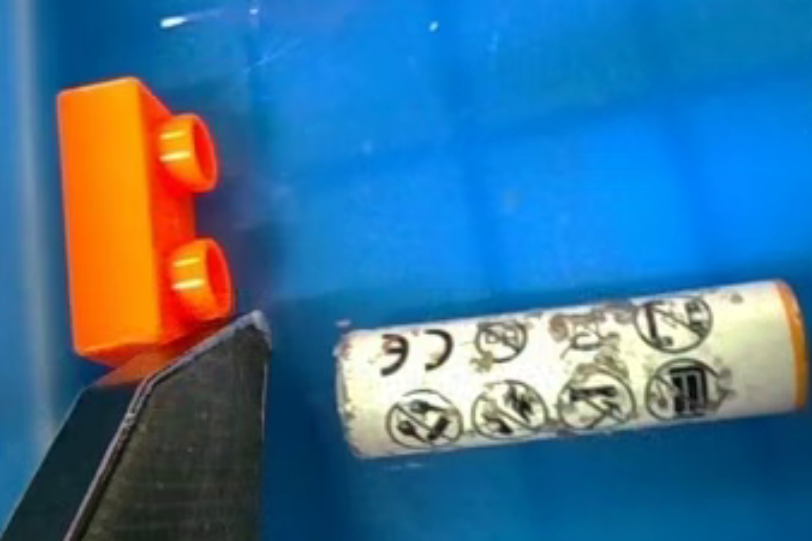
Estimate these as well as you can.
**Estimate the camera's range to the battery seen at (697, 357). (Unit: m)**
Approximately 0.094m.

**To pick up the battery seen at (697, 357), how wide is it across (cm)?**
Approximately 1.3cm.

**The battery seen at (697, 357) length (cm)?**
Approximately 4.7cm.

